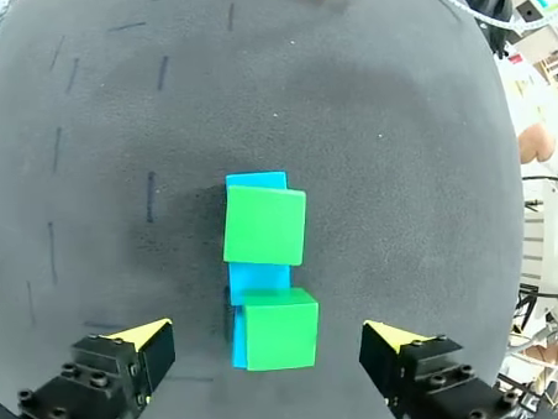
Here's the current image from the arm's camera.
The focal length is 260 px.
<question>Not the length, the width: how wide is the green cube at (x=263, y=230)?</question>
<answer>Around 3.0 centimeters</answer>
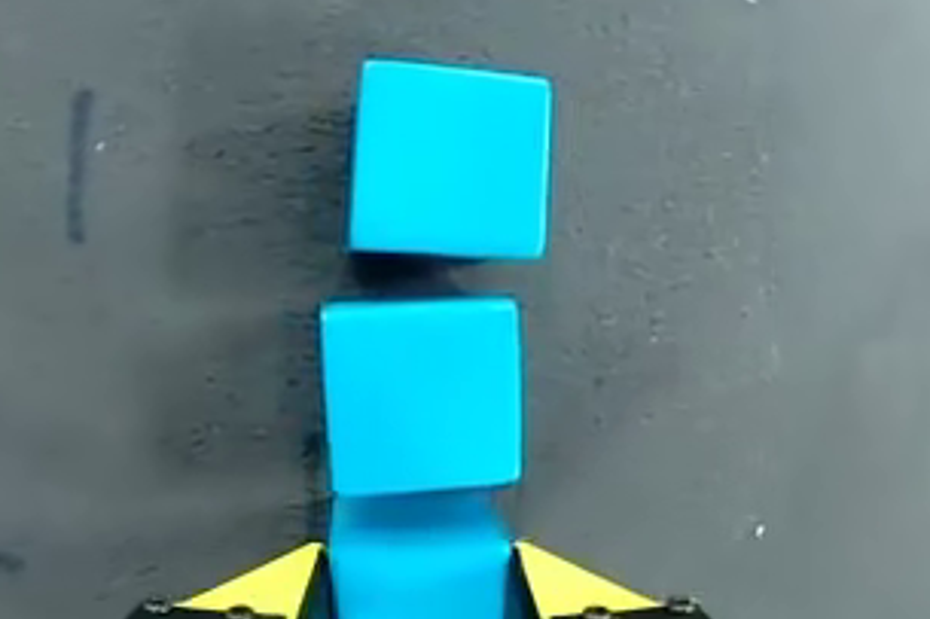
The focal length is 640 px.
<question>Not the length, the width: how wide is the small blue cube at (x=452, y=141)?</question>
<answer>Around 3.0 centimeters</answer>
